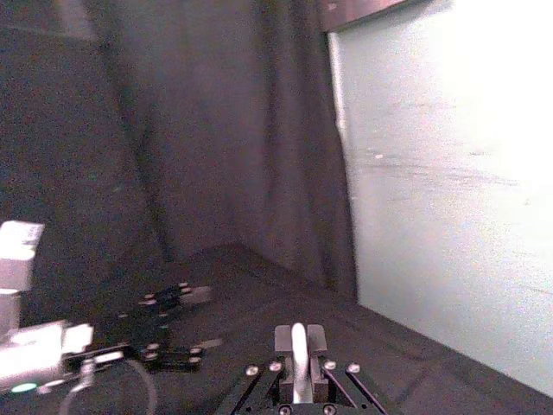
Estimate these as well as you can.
Operator: Tell which is farther away: the spot seen at <174, 130> or point <45, 113>. Reply in plain English.
Robot: The more distant is the spot seen at <174, 130>.
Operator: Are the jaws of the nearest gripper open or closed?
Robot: The jaws look closed, or nearly so.
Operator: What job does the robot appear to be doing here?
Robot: Handling a small whitish object
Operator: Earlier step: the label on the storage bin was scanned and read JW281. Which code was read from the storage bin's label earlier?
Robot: JW281
Operator: what is the distance from camera to point <511, 82> minus the distance to point <304, 373>
No need to be exact. Reply in plain English.
Robot: Point <511, 82> is farther by 42 centimetres.
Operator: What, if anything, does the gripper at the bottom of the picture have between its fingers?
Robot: It has a slim, whitish, rounded stick-like object between its fingers.
